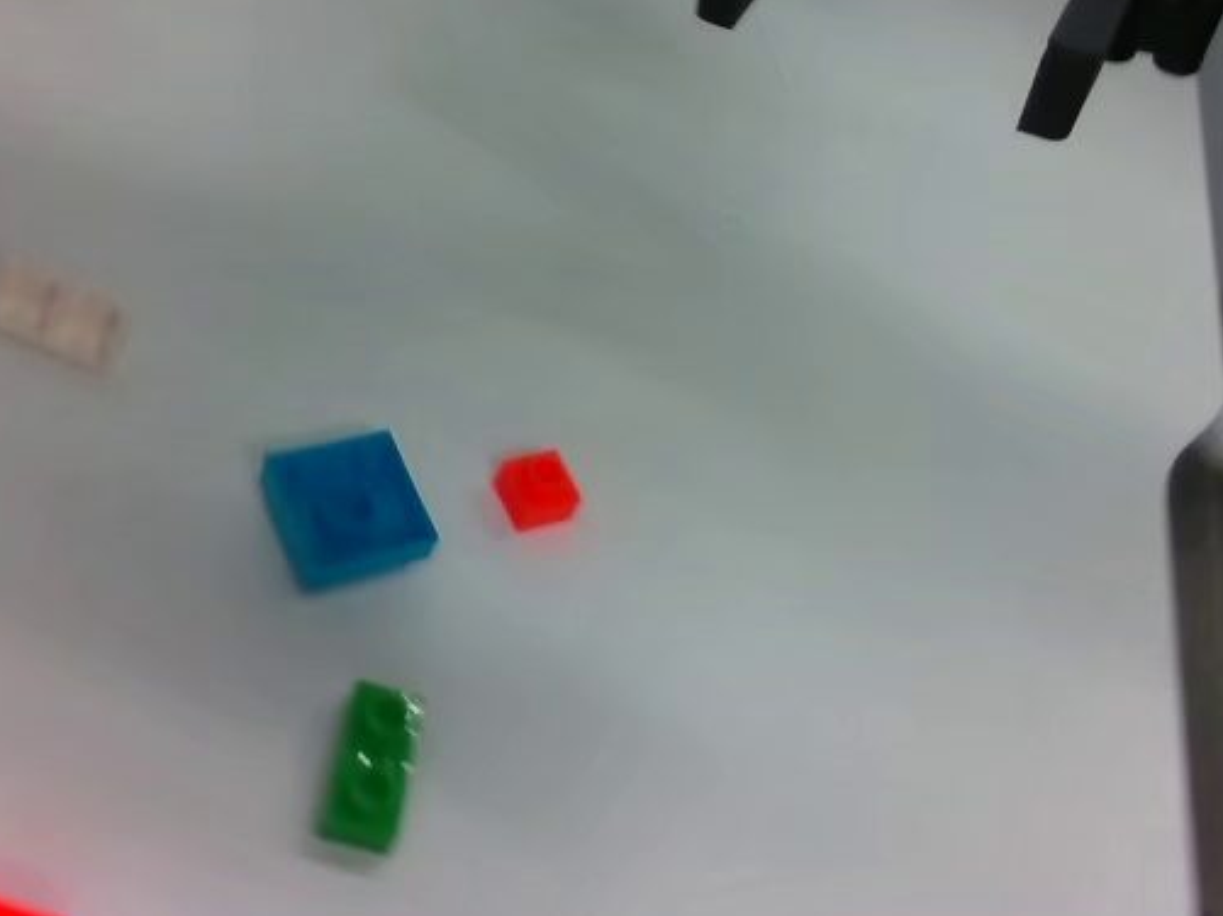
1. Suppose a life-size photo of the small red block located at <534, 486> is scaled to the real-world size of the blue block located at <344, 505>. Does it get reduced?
No
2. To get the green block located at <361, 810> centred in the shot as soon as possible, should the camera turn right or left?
Left
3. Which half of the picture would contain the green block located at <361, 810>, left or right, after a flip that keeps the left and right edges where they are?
Left
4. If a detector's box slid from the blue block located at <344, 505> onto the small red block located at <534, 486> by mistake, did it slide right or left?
Right
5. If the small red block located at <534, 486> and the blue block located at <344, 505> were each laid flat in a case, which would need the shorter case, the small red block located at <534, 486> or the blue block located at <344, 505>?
The small red block
